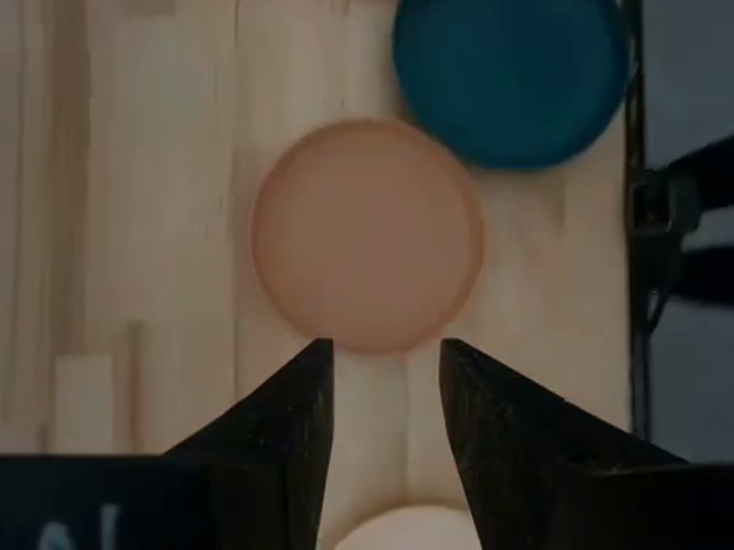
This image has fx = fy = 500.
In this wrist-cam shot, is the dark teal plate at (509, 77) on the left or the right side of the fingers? Right
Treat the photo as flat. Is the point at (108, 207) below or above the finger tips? Above
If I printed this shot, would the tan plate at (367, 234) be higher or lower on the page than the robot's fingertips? Higher
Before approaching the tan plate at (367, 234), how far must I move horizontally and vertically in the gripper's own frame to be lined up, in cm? 0.3 cm to the right / 4.8 cm down
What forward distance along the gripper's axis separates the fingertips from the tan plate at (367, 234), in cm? Approx. 30.0 cm
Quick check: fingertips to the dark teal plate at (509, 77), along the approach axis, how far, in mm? Approx. 355 mm
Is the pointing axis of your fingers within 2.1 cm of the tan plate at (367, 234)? Nope
